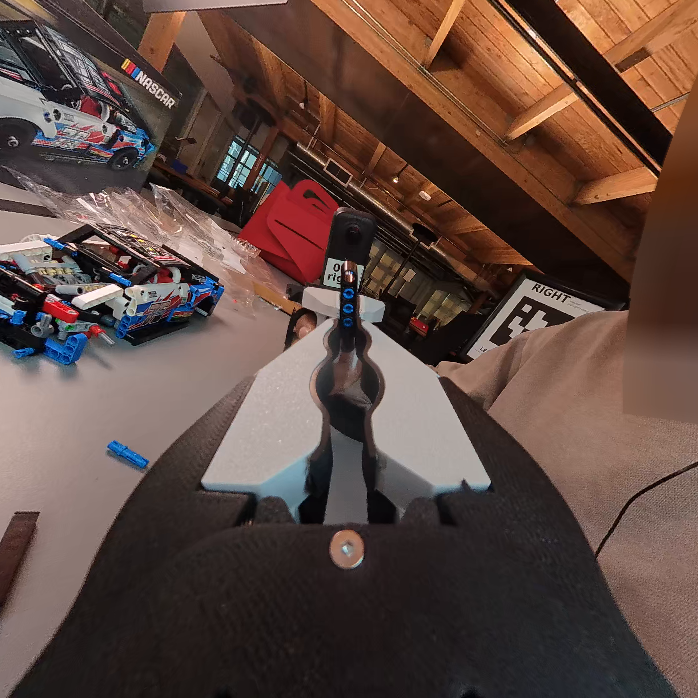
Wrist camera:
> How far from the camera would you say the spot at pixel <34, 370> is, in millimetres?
That's 191 mm.
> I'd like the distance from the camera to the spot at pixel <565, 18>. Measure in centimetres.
Approximately 201.3 cm.
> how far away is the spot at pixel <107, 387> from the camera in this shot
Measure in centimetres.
It's 21.3 cm away.
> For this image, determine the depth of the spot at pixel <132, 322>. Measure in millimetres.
Approximately 269 mm.
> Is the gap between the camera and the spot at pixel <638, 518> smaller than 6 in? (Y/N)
N
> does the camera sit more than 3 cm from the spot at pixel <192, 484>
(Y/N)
Y
